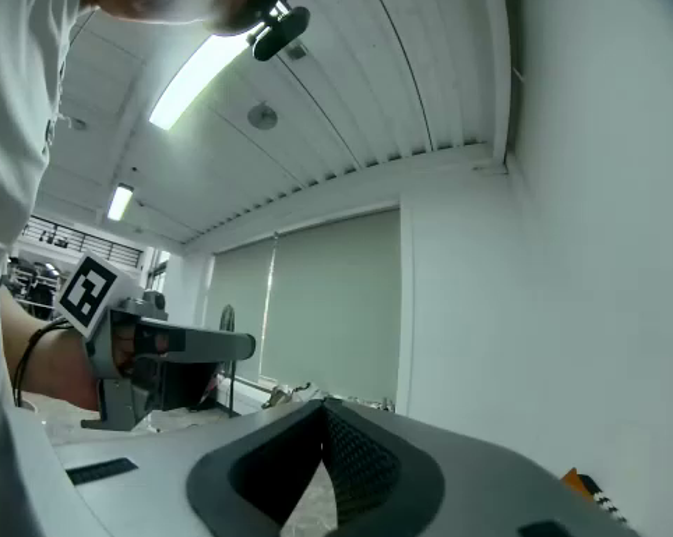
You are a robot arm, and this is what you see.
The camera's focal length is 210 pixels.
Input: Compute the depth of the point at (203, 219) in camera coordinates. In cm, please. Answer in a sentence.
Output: I'd estimate 350 cm.
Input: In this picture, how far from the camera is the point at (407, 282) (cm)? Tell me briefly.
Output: 177 cm from the camera.
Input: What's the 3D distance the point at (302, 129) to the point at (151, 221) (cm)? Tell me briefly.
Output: Just about 354 cm.
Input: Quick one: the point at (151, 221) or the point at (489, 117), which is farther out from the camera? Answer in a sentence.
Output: The point at (151, 221) is deeper.
